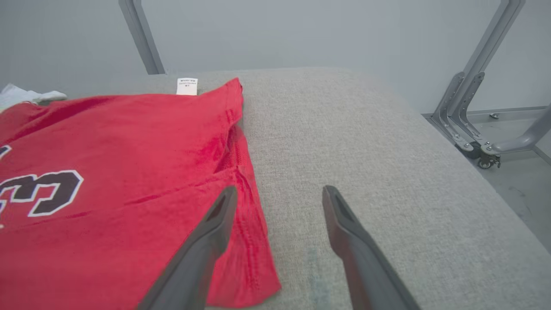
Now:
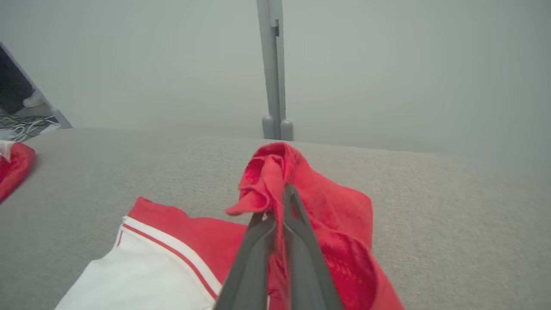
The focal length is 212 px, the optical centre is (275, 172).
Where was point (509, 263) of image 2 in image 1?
[314, 109]
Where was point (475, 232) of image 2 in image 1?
[290, 97]
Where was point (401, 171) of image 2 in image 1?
[242, 72]
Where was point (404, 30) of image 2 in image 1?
out of view
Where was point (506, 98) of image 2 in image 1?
[352, 28]
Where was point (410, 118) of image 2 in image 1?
[282, 59]
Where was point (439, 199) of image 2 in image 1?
[267, 84]
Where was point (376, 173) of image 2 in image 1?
[217, 76]
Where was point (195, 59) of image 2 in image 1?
[46, 19]
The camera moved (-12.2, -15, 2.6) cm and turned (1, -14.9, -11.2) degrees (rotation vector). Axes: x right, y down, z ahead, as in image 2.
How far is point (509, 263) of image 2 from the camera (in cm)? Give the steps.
Match in image 1: (314, 109)
Lens distortion: too large to triangulate
Depth by eye ≈ 21.0 cm
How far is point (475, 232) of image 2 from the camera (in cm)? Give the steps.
Match in image 1: (290, 97)
Lens distortion: too large to triangulate
Depth by eye ≈ 23.6 cm
